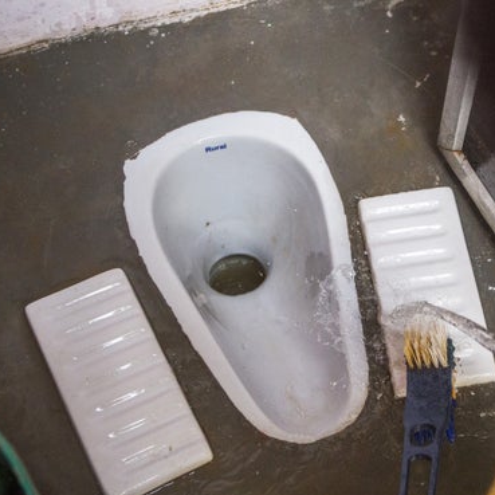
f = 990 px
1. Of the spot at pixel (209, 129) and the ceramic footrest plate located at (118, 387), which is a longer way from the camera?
spot at pixel (209, 129)
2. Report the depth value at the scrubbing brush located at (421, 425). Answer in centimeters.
113.5
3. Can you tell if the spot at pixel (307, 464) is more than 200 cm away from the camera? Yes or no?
No.
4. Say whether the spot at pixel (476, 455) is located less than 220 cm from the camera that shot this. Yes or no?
Yes.
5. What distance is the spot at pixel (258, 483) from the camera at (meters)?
1.141
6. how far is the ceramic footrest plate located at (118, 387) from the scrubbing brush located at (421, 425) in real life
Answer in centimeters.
35.9
